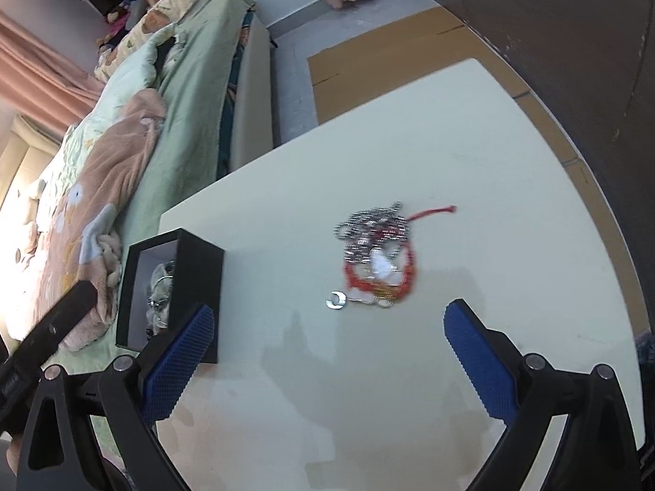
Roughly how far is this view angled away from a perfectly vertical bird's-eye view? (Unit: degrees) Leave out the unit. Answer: 34
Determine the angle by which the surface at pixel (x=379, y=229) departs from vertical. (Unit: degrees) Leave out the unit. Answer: 86
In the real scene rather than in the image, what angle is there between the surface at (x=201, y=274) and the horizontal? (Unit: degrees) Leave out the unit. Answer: 87
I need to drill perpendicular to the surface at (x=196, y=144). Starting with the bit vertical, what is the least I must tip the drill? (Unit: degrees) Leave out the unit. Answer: 90
